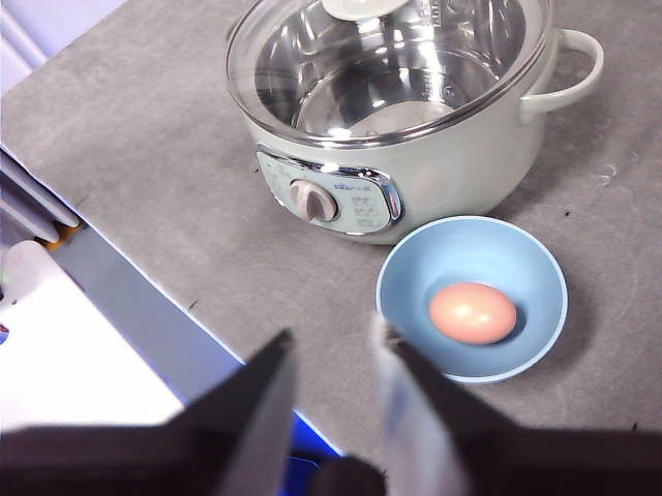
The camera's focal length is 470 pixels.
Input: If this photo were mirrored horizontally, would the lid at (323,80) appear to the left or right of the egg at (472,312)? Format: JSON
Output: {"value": "right"}
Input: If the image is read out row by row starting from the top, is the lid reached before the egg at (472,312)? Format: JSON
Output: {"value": "yes"}
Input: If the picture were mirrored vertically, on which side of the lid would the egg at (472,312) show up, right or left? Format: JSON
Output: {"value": "right"}
